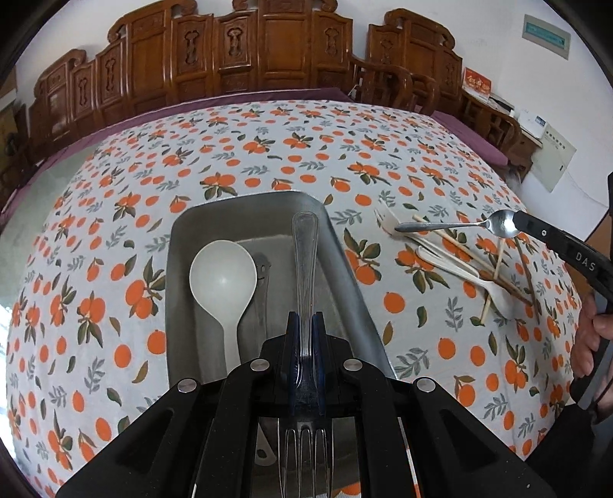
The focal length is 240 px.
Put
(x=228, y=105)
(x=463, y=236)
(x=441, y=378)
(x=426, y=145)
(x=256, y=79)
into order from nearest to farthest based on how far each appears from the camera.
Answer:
(x=441, y=378), (x=463, y=236), (x=426, y=145), (x=228, y=105), (x=256, y=79)

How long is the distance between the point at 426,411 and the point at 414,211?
273 millimetres

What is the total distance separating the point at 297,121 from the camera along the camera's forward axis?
0.420 metres

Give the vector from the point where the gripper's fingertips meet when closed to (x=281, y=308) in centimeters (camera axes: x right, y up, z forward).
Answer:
(-2.0, -0.4, 5.7)

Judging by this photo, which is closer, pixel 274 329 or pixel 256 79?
pixel 274 329

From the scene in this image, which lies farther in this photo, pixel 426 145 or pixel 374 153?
pixel 426 145

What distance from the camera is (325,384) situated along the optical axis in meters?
0.073

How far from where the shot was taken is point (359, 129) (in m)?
0.421

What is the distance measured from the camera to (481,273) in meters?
0.228

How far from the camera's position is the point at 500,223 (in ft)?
0.572

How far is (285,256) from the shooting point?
0.713 ft

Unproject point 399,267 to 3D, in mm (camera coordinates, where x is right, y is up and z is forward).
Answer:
(93, -7, 224)

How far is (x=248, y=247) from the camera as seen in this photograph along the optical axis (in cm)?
21.8

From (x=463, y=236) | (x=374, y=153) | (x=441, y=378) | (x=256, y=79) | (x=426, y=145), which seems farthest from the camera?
(x=256, y=79)

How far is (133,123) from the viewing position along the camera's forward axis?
28.88 inches

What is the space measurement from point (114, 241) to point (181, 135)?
0.906 feet

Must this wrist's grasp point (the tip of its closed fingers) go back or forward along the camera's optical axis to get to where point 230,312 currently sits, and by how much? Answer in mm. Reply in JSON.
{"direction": "forward", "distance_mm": 38}

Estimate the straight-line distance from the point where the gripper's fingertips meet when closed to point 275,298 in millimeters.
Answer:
67

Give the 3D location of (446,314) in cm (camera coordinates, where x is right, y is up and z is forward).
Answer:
(13.6, -5.2, 19.5)

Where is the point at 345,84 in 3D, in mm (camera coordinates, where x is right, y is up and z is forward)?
(207, 926, 969)

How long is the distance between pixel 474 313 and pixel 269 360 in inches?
8.67

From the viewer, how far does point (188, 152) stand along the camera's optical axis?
0.330 meters

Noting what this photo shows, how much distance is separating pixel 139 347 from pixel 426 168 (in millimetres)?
472

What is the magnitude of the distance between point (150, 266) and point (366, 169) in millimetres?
310

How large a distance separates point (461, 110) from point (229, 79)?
142.5 cm

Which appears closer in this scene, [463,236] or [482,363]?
[482,363]

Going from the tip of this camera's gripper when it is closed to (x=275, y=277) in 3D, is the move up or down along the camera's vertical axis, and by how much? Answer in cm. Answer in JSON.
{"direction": "up", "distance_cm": 2.0}
